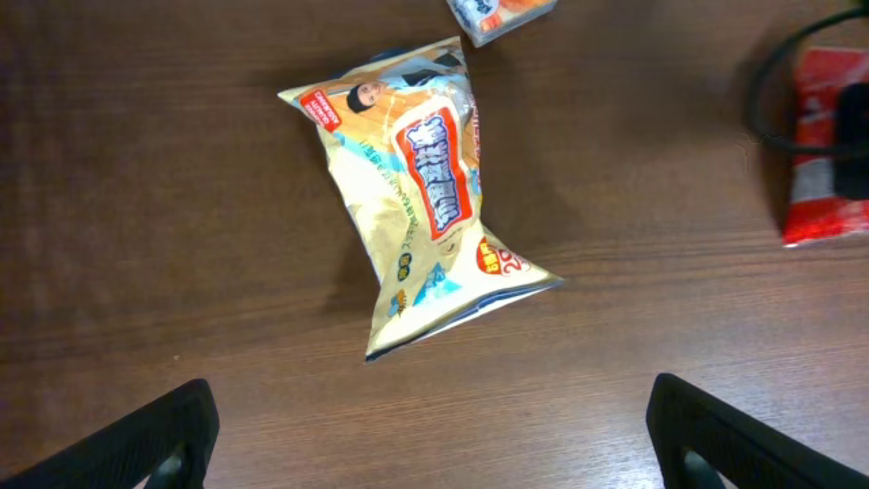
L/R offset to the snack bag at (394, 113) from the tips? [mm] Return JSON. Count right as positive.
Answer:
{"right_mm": -26}
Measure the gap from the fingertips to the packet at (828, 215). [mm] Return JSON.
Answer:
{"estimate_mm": 401}
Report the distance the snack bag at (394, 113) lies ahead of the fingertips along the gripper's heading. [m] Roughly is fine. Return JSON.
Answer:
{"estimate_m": 0.22}
